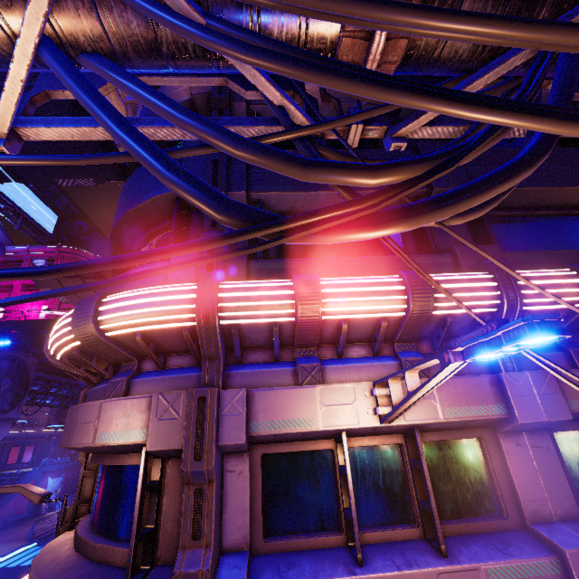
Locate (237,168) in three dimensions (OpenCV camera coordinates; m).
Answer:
(-1.14, -2.66, 6.37)

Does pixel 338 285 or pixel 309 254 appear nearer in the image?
pixel 338 285

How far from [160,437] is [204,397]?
2.41ft

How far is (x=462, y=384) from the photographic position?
4734 mm

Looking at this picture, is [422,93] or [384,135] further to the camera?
[384,135]

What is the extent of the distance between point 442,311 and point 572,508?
3473 mm

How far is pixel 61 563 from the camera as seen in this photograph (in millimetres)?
4453

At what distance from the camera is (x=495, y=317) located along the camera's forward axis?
16.4 ft

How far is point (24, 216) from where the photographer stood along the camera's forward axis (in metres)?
45.6

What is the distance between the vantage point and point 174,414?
13.3ft

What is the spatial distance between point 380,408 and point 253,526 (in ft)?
8.34

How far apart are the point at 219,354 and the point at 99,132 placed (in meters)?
3.49

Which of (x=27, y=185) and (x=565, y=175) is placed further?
(x=27, y=185)

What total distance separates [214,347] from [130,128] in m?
3.22

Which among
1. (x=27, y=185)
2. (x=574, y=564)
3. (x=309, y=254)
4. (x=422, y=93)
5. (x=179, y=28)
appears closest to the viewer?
(x=422, y=93)

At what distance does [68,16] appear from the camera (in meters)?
2.80

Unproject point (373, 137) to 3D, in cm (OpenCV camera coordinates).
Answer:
(118, -214, 407)

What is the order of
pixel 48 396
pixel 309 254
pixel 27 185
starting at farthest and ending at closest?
pixel 27 185 > pixel 48 396 > pixel 309 254

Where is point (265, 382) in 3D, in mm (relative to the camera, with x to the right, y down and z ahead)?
(-405, 1567, 4891)

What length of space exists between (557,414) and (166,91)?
1104 centimetres

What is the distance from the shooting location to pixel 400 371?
3637mm

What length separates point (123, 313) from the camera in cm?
463

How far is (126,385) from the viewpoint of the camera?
5012 mm
